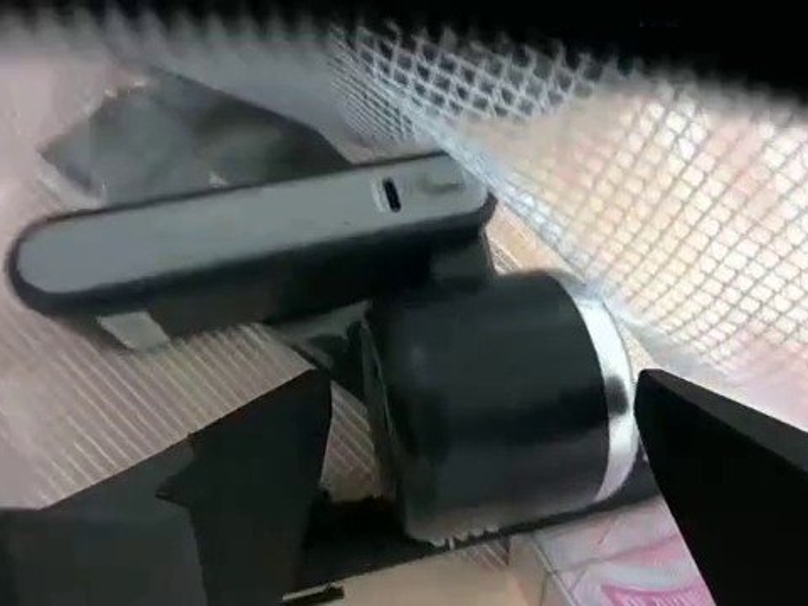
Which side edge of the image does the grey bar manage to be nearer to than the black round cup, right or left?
left
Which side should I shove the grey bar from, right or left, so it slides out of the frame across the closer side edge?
right
